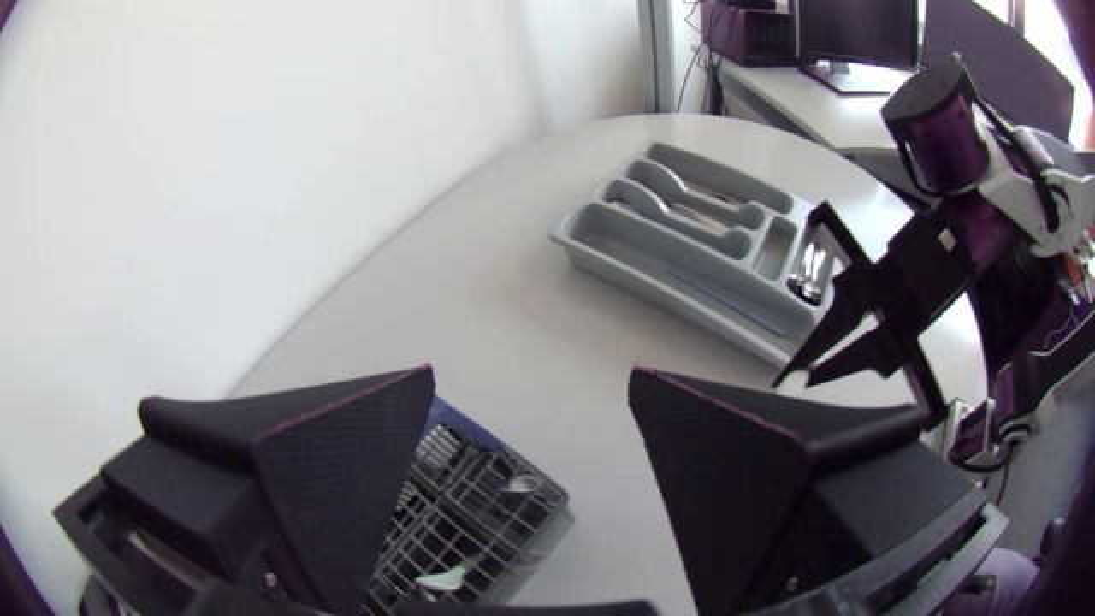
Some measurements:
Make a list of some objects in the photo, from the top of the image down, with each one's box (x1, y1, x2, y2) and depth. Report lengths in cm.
1. gray cutlery tray: [551, 142, 830, 366], 49.1 cm
2. gray dishwasher cutlery basket: [361, 399, 573, 616], 23.3 cm
3. metal spoon: [501, 474, 544, 495], 23.4 cm

